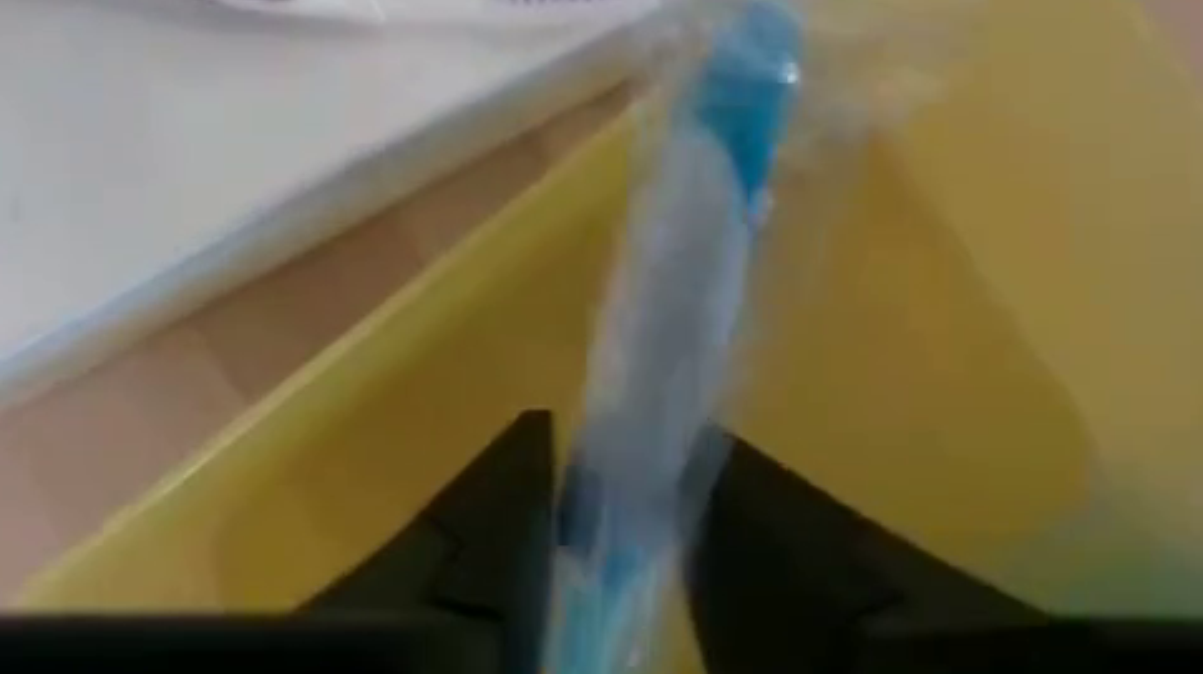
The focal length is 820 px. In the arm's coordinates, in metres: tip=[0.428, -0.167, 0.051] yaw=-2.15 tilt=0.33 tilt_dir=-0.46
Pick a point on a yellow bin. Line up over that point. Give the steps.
Yellow bin: at (1000, 365)
Spot straight below the gripper: (623, 448)
Error right in the picture ≈ 0.079 m
Error up in the picture ≈ 0.005 m
Picture right, in the arm's axes = (cos(yaw), sin(yaw)) = (cos(-2.15), sin(-2.15)) = (-0.547, -0.837)
Picture up, in the arm's axes = (-sin(yaw), cos(yaw)) = (0.837, -0.547)
Move = error right × picture right + error up × picture up = 0.079 × (-0.547, -0.837) + 0.005 × (0.837, -0.547) = (-0.039, -0.069) m
New position = tip + move = (0.428, -0.167) + (-0.039, -0.069) = (0.389, -0.236) m
Distance to move = √((-0.039)² + (-0.069)²) = 0.079 m
Already lined up (within 0.02 m)? 0.079 ≥ 0.02, so no
